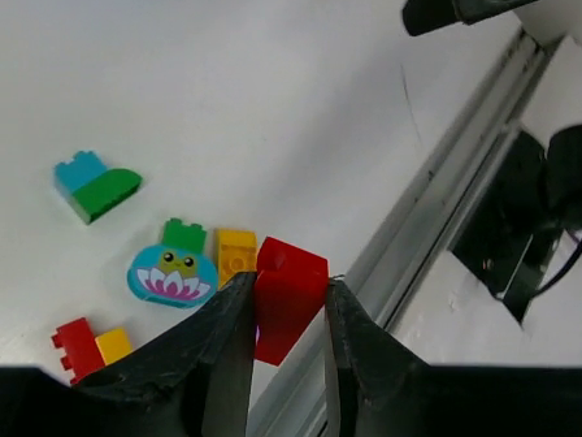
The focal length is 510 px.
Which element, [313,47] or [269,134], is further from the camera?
[313,47]

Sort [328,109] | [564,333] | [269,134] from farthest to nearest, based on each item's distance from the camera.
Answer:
[564,333] > [328,109] > [269,134]

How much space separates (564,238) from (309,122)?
0.344 metres

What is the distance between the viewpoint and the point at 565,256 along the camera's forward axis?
23.05 inches

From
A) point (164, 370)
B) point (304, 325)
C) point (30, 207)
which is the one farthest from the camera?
point (30, 207)

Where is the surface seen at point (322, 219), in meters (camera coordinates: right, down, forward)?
(0.030, 0.001, 0.469)

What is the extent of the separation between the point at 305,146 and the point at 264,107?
52 mm

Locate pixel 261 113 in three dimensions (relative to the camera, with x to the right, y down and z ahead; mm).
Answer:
(-26, -96, 472)

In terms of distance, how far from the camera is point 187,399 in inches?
2.73

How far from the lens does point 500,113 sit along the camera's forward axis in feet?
2.050

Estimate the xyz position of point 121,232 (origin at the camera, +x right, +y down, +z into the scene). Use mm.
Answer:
(-130, 11, 397)

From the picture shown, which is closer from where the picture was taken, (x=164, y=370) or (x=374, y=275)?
(x=164, y=370)

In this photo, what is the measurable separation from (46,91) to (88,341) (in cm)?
19.8

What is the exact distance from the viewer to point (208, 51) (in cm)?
46.7

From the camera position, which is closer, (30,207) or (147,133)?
(30,207)

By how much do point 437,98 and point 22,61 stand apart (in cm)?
40.4

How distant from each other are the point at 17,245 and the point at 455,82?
0.473 m

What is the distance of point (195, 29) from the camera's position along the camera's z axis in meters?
0.467

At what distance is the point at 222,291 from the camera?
12.9 centimetres

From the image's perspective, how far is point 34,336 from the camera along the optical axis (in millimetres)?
356

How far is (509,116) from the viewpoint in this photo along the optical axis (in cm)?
62.4

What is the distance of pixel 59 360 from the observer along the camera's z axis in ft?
1.172

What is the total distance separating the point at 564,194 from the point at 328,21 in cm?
28.7
